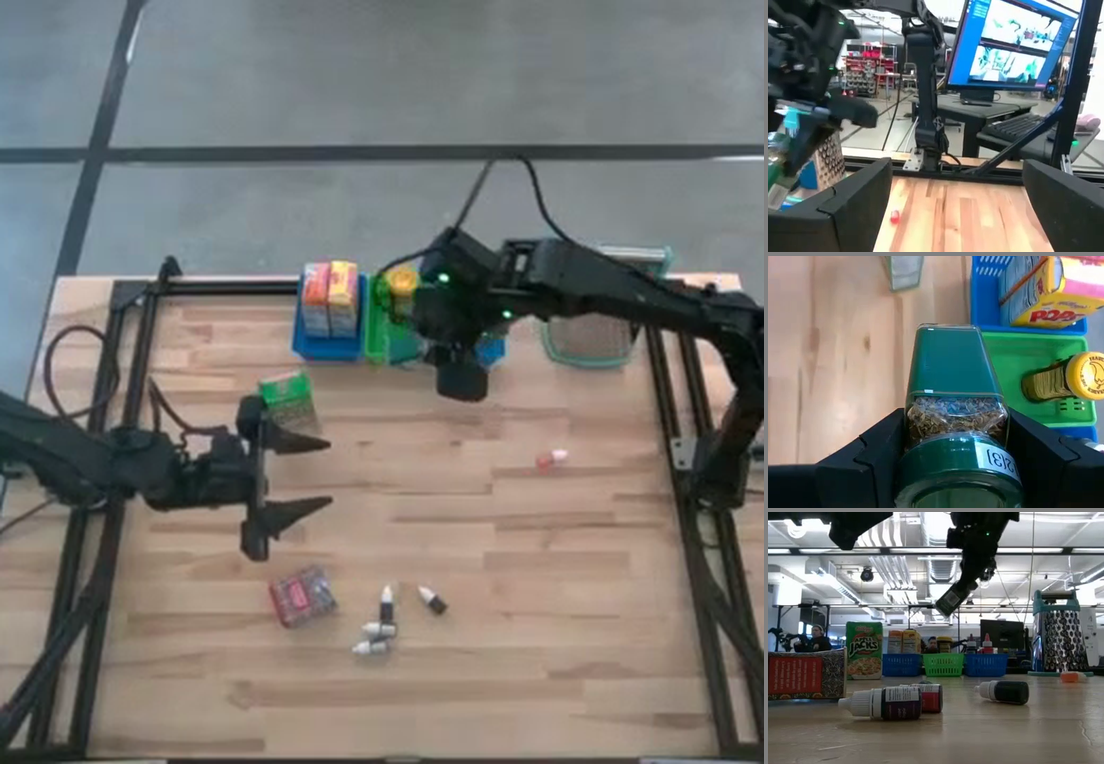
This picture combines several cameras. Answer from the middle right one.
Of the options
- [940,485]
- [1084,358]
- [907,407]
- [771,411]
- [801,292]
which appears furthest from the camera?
[801,292]

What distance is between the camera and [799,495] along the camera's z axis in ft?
0.12

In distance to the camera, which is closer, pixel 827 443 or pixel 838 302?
pixel 827 443

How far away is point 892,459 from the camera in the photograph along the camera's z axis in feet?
0.26

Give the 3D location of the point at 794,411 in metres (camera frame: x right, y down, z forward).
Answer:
(-0.175, 0.037, 0.279)

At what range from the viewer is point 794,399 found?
0.920 feet

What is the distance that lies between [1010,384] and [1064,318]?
0.353ft

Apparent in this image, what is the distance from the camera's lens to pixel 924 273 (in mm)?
328

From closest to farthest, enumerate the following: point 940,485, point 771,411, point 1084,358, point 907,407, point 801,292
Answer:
point 940,485, point 907,407, point 1084,358, point 771,411, point 801,292

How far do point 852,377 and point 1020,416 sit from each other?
248 mm

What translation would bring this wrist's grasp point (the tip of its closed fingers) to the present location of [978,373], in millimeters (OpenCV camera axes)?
(8, -22, -9)

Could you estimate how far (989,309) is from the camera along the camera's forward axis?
33.4 cm

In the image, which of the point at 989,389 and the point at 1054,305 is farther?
the point at 1054,305

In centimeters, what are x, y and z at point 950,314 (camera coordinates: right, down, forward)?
(2.2, -9.7, 32.6)

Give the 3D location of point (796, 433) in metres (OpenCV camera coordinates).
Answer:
(-0.170, 0.063, 0.276)

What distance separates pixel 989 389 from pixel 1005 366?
0.25 metres

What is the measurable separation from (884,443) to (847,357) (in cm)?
25.2

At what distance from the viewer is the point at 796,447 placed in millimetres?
274

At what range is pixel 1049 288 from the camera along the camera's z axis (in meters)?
0.21

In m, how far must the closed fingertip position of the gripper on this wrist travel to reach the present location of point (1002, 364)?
0.24

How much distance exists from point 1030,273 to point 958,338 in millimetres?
181

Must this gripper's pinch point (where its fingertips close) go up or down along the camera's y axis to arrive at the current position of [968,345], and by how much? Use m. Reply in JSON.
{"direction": "up", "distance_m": 0.037}

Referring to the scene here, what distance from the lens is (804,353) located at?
28.9cm

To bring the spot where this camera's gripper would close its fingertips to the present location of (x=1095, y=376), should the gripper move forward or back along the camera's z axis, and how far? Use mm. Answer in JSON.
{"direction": "forward", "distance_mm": 113}

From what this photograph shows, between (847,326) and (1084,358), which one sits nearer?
(1084,358)

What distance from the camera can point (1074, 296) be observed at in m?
0.22
